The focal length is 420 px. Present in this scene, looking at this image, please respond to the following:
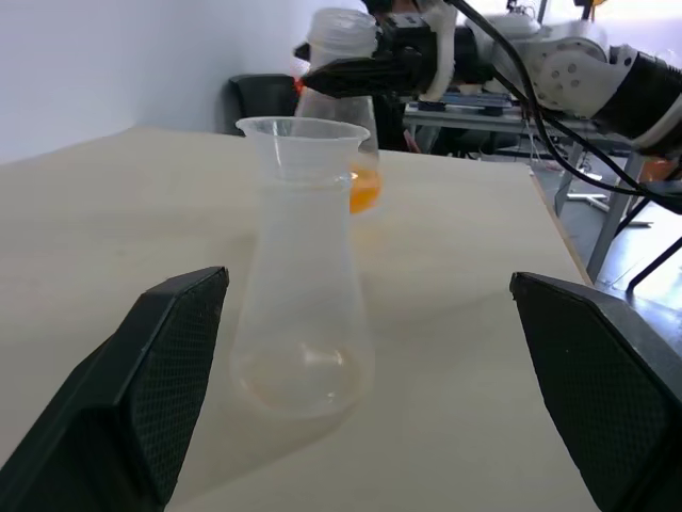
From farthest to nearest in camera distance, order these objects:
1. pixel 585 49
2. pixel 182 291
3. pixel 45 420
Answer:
1. pixel 585 49
2. pixel 182 291
3. pixel 45 420

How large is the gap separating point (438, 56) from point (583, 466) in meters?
0.293

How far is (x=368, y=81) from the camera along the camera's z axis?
12.02 inches

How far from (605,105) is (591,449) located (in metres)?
0.322

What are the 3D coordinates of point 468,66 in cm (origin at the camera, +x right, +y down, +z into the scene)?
(9.8, -14.7, 32.1)

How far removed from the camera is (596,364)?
69 millimetres

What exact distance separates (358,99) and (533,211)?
1.051 ft

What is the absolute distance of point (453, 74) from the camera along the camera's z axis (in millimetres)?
317

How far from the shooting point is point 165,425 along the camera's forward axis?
66 millimetres

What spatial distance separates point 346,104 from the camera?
319mm

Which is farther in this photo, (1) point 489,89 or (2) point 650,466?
(1) point 489,89

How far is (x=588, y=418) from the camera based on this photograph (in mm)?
70

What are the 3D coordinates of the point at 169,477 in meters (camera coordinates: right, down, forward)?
(-0.028, 0.036, 0.068)

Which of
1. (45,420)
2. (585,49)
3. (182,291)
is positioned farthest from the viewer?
(585,49)

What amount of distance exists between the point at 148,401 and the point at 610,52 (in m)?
0.383

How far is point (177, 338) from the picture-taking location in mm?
70

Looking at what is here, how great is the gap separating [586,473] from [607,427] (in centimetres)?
1.1

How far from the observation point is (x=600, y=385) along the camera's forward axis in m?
0.067

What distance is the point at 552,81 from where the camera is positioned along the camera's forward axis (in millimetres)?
316

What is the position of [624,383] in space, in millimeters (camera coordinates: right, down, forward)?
(43, 19, 63)

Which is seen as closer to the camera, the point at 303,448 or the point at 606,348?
the point at 606,348

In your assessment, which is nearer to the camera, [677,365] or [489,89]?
[677,365]
